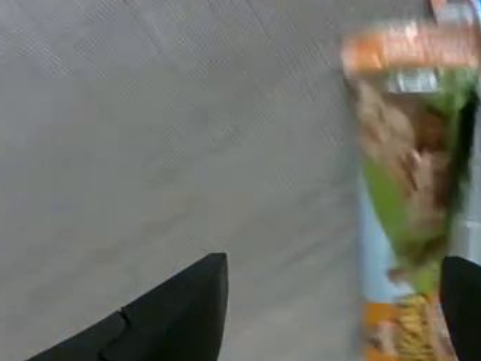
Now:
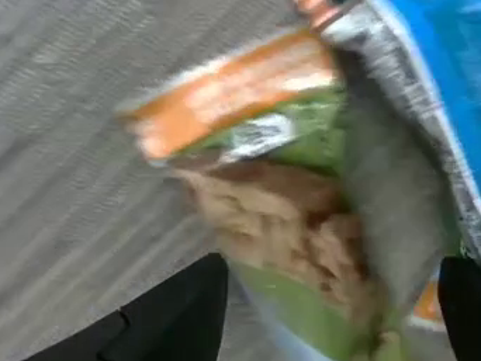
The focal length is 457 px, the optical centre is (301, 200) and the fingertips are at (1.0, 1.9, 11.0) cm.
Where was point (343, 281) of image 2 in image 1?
[422, 197]
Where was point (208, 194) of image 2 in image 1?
[367, 101]
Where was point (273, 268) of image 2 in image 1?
[383, 165]
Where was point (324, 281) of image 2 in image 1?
[409, 189]
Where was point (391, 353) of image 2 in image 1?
[427, 272]
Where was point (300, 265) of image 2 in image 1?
[400, 172]
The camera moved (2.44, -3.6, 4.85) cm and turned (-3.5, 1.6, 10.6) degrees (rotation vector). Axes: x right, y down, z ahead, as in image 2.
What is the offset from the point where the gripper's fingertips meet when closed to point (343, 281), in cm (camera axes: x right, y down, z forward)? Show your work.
Same point in image 1: (422, 197)
Lens distortion: small
Corrected for the turn = (422, 197) rotated by (3.5, -1.6, -10.6) degrees = (404, 148)
Shift in y = 148 − 281 = -133 px
Pixels from centre = 148 − 200 = -52 px
Depth = (focal length × move down − pixels from centre × move ahead) ÷ shift = (457 × (-3.6) − (-52) × 4.85) ÷ (-133) = (-1645.2 − (-252.2)) ÷ (-133) = -1393 ÷ (-133) = 10.5 cm
Right of the camera = (x − centre x) × depth ÷ focal length = (343 − 301) × 10.5 ÷ 457 = 1.0 cm
Down from the camera = (y − centre y) × depth ÷ focal length = (281 − 200) × 10.5 ÷ 457 = 1.9 cm
From the fingertips = (right, down, depth) − fingertips = (1.0, 1.9, 10.5) − (1.0, 1.9, 11.0) = (0.0, 0.0, -0.5) cm
Would the fingertips close on that exact spot? yes
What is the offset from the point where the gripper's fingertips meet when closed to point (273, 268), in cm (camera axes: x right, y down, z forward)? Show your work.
Same point in image 1: (383, 165)
Lens distortion: small
Corrected for the turn = (383, 165) rotated by (3.5, -1.6, -10.6) degrees = (360, 124)
Shift in y = 124 − 268 = -144 px
Pixels from centre = 124 − 200 = -76 px
Depth = (focal length × move down − pixels from centre × move ahead) ÷ shift = (457 × (-3.6) − (-76) × 4.85) ÷ (-144) = (-1645.2 − (-368.6)) ÷ (-144) = -1276.6 ÷ (-144) = 8.9 cm
Right of the camera = (x − centre x) × depth ÷ focal length = (273 − 301) × 8.9 ÷ 457 = -0.5 cm
Down from the camera = (y − centre y) × depth ÷ focal length = (268 − 200) × 8.9 ÷ 457 = 1.3 cm
From the fingertips = (right, down, depth) − fingertips = (-0.5, 1.3, 8.9) − (1.0, 1.9, 11.0) = (-1.5, -0.6, -2.1) cm
Would the fingertips close on that exact spot? maybe
